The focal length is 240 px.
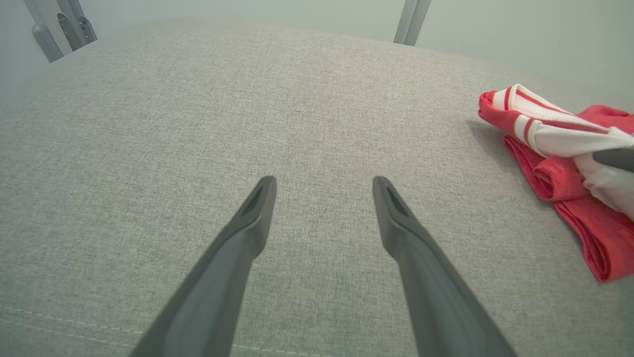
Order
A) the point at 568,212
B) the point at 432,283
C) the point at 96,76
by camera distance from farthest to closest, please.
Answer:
the point at 96,76 → the point at 568,212 → the point at 432,283

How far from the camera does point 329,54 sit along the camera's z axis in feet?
1.023

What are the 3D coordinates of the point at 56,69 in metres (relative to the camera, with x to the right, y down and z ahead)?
(-0.270, -0.105, 0.237)

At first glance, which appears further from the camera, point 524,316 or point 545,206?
point 545,206

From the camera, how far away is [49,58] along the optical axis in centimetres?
61.3

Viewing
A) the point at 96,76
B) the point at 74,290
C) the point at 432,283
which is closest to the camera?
the point at 432,283

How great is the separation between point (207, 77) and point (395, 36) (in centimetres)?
63.9

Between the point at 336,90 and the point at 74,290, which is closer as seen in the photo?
the point at 74,290

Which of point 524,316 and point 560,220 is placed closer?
point 524,316

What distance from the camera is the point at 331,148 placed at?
0.198 metres

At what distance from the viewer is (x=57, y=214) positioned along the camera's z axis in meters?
0.143

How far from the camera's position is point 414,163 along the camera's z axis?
19.7 cm

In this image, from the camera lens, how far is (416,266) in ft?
0.235

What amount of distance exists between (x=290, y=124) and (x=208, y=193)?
8.9 cm

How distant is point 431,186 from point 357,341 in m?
0.118

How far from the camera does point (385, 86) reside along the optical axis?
0.269 m

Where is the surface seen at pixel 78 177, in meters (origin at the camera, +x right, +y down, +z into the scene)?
(-0.162, 0.005, 0.159)

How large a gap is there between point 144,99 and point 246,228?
0.203 meters

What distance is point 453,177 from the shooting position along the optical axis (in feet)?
0.632

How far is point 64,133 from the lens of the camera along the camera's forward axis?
0.592 feet

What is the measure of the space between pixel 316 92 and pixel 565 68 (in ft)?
3.334

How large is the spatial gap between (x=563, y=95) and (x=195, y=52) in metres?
0.501

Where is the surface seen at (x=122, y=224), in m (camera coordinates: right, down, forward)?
(-0.119, 0.033, 0.145)
